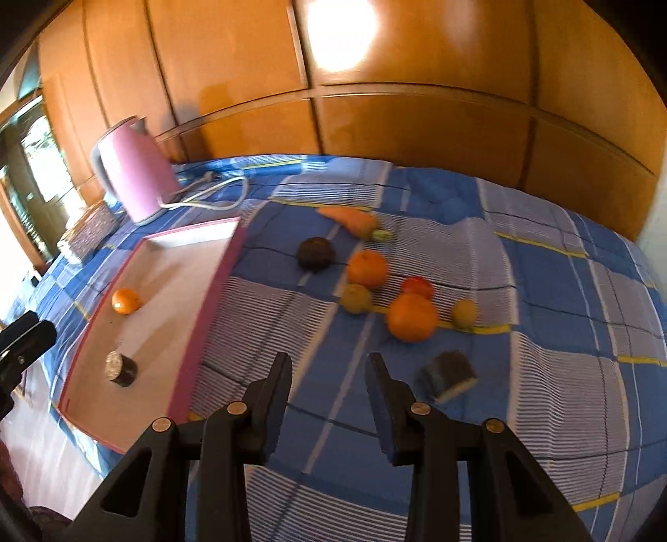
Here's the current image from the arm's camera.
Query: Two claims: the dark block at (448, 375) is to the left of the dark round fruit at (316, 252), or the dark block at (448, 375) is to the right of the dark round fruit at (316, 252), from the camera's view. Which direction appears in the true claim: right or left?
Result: right
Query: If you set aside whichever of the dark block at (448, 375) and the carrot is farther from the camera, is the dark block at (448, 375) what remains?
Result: yes
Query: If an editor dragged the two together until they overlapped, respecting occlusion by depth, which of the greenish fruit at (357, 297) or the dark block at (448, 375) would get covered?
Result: the greenish fruit
